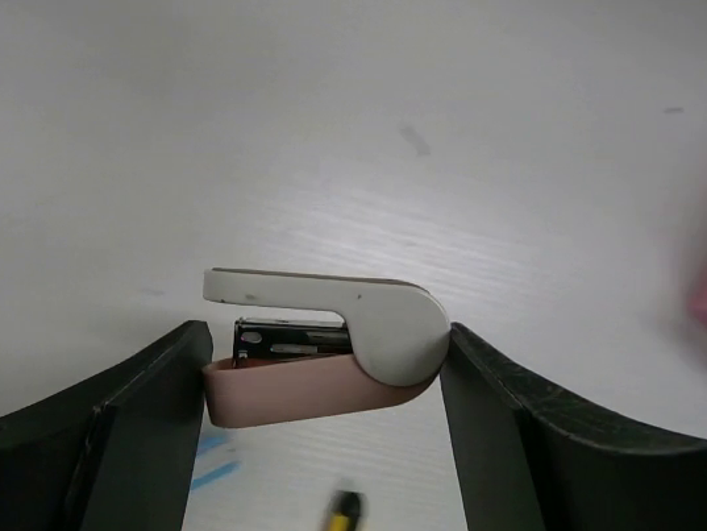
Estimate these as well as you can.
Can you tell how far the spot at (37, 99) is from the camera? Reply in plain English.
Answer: Around 23.3 centimeters.
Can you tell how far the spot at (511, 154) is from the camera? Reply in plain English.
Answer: Around 30.5 centimeters.
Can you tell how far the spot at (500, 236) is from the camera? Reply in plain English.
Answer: Around 29.6 centimeters.
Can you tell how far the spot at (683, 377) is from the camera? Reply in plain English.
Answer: Around 32.4 centimeters.
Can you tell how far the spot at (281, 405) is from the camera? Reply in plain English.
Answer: Around 13.0 centimeters.
